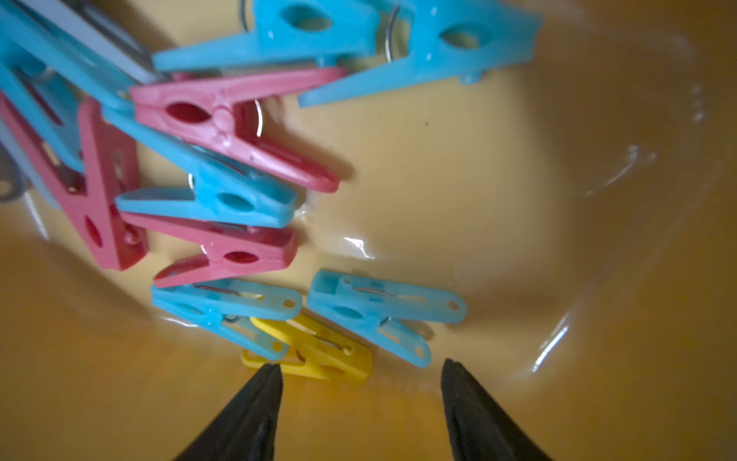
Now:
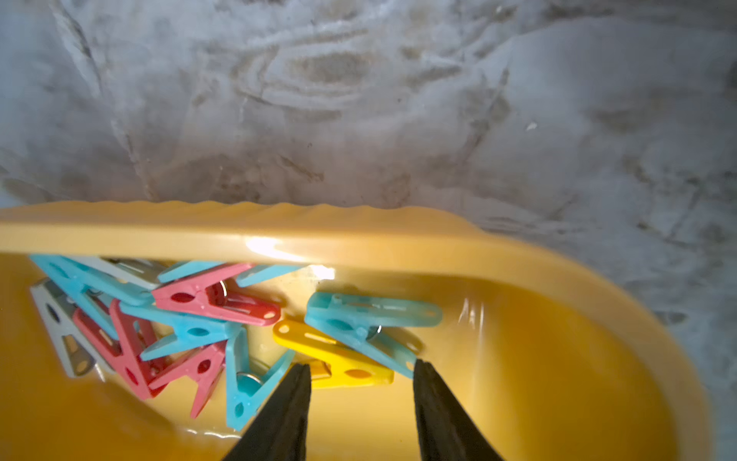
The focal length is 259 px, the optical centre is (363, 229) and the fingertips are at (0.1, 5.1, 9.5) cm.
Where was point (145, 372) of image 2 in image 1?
[118, 232]
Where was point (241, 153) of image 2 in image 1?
out of view
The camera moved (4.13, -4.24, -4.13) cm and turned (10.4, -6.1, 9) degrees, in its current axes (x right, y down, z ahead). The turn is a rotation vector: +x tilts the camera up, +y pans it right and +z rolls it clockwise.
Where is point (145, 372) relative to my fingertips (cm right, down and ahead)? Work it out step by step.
Match in image 1: (118, 232)
Lens distortion: small, but non-square pixels can throw off triangulation
Depth by eye ≈ 13.3 cm
Right of the camera ≈ -11.2 cm
Down from the camera ≈ 6.9 cm
Offset = (right, down, depth) − fingertips = (-11.2, 6.9, 13.3) − (0.1, 5.1, 9.5) = (-11.3, 1.8, 3.8) cm
Would closing now pinch that exact spot? no
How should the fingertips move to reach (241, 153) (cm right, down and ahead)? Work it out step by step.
Match in image 1: out of view, so can't triangulate
Depth by eye ≈ 10.6 cm
Right of the camera ≈ -5.0 cm
Down from the camera ≈ -2.9 cm
Offset = (right, down, depth) − fingertips = (-5.0, -2.9, 10.6) − (0.1, 5.1, 9.5) = (-5.1, -8.0, 1.1) cm
Would closing now pinch that exact spot? no
